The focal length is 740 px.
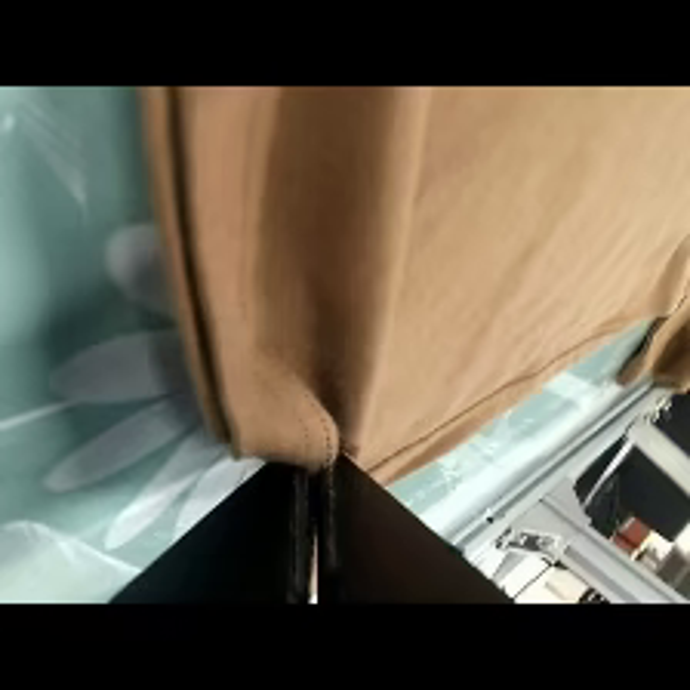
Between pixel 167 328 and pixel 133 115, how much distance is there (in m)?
0.039

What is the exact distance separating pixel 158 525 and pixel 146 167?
0.085 meters

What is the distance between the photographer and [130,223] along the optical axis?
0.105m

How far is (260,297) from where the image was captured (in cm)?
13.3

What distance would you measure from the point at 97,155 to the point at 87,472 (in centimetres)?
6.1

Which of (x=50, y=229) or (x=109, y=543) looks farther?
(x=109, y=543)

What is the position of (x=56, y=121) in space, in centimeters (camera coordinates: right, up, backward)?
(-3.2, 2.8, -8.8)

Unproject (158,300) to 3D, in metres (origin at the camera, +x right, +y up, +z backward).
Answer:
(-0.026, 0.009, -0.118)

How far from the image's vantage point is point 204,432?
14.9cm

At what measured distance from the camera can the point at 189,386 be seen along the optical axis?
0.137 meters

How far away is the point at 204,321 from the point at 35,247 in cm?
3.7

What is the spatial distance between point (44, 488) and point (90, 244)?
0.047 m

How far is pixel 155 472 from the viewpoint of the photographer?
145 millimetres

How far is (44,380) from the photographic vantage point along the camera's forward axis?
0.111 metres

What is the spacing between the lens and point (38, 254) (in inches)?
3.83

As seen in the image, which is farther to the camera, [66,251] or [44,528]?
[44,528]

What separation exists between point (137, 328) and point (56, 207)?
28 mm

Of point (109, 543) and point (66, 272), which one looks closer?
point (66, 272)

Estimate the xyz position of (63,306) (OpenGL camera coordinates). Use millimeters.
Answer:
(-37, 7, -105)

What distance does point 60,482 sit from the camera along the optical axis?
12.8 centimetres

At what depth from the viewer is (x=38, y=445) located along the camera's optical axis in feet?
0.390
